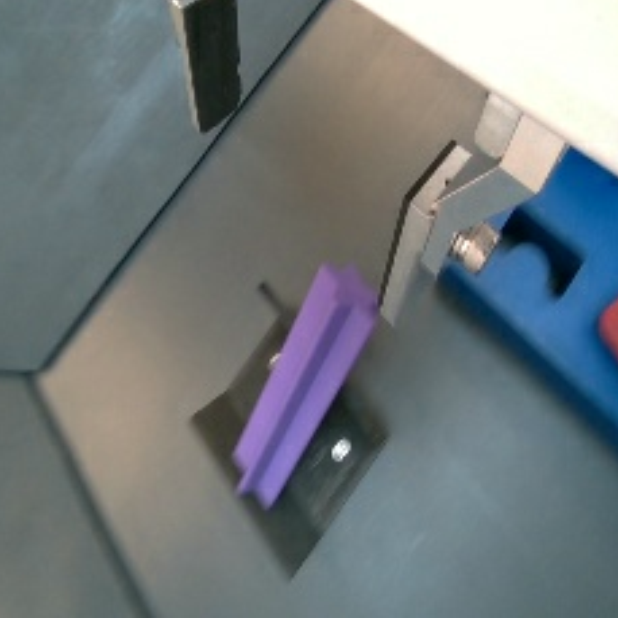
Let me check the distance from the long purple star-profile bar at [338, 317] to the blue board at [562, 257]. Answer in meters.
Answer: about 0.180 meters
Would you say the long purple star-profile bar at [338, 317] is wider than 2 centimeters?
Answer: yes
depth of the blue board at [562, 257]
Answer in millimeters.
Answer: about 302 millimeters
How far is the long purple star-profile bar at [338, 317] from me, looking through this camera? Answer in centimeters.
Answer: about 24.9 centimeters
